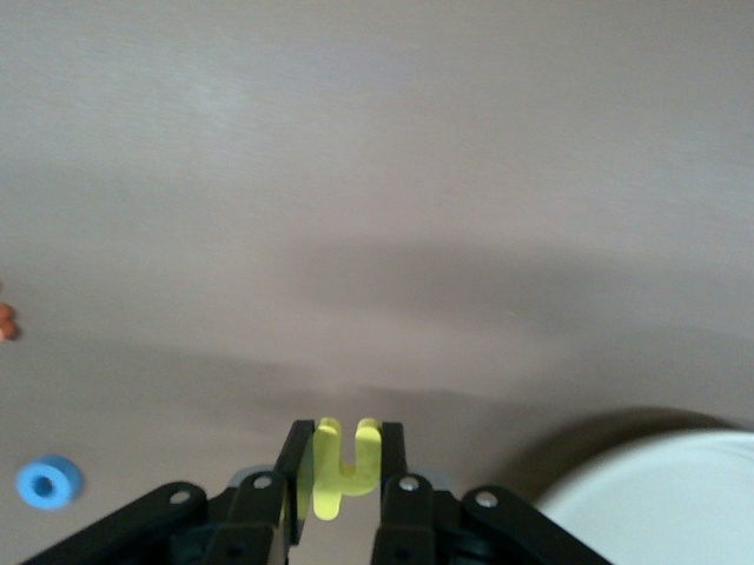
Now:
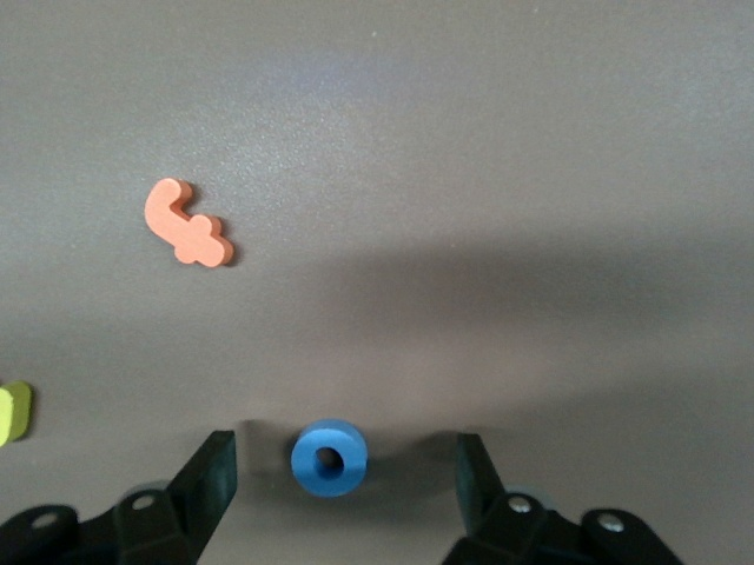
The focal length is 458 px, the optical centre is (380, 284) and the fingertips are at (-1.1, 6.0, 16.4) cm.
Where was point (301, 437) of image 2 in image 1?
[25, 466]
